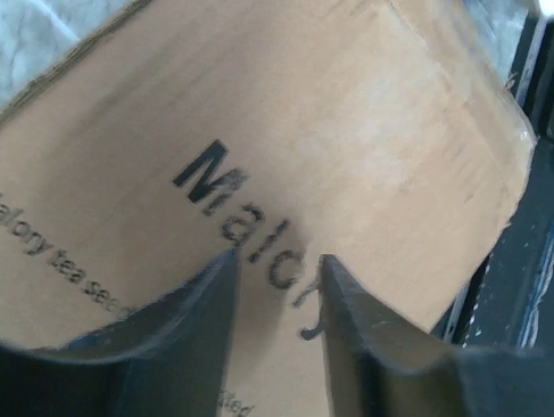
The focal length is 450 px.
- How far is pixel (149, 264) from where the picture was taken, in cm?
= 14.0
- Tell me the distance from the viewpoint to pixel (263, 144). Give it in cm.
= 15.2
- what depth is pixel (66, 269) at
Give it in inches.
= 5.2
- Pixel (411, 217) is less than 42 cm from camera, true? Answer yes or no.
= Yes.
